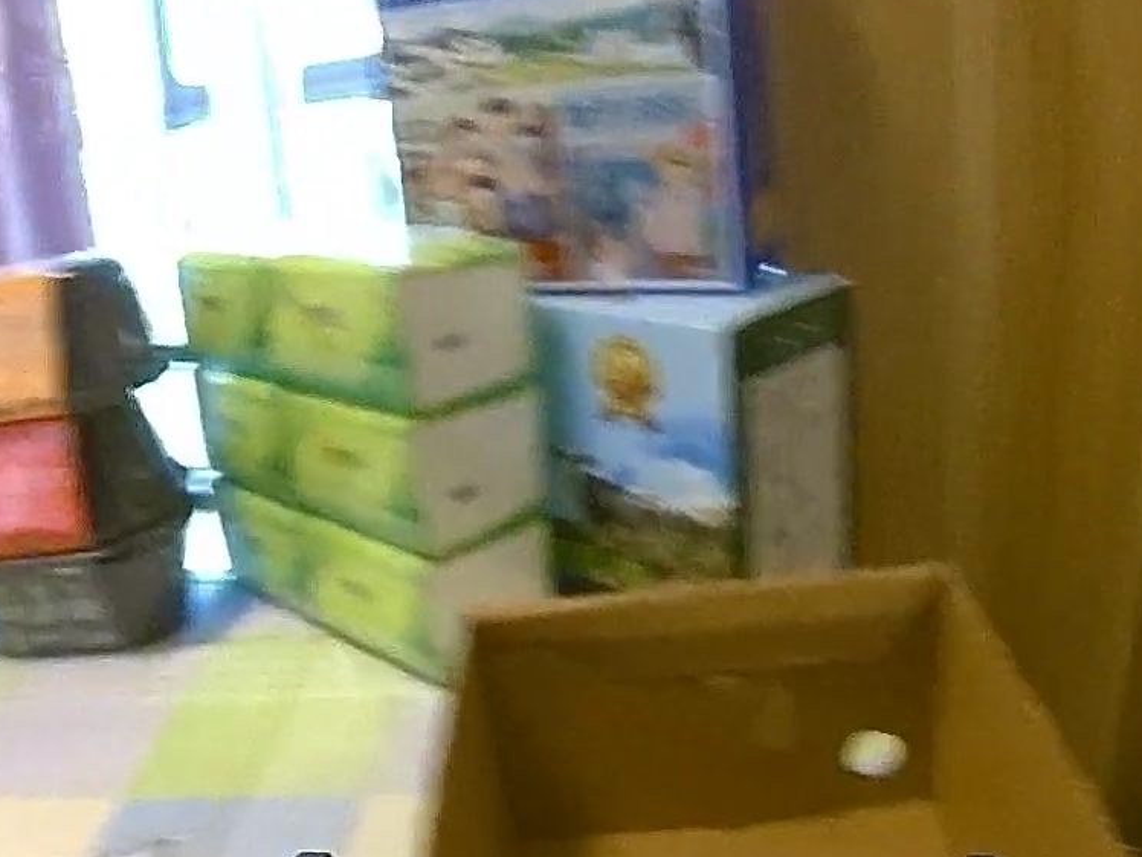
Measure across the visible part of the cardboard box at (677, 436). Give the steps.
True span ≈ 18.3 cm
Endpoints: (550, 445), (850, 424)
Span in pixels = √((850 − 550)² + (445 − 424)²) = 301 px
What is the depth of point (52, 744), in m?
0.639
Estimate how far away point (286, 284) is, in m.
0.619
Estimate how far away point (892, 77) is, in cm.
68.6
